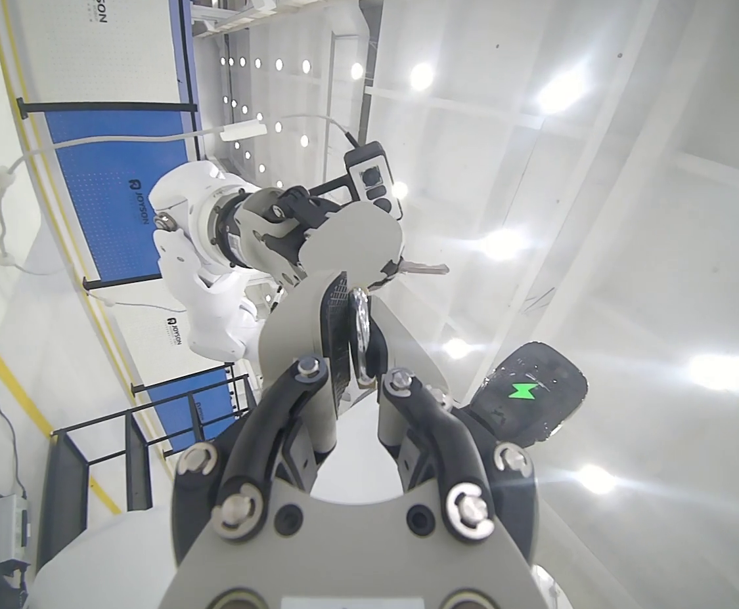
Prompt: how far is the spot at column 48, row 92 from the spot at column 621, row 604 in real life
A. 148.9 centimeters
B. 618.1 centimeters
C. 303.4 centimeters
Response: B. 618.1 centimeters

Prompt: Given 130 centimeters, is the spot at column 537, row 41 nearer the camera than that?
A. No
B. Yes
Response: A. No

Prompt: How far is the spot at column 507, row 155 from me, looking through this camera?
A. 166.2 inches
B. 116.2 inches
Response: B. 116.2 inches

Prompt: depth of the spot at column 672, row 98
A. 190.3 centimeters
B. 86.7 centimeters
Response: A. 190.3 centimeters

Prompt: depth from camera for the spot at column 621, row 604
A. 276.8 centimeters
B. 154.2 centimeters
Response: A. 276.8 centimeters

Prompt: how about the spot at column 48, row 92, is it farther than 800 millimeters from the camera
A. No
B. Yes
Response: B. Yes

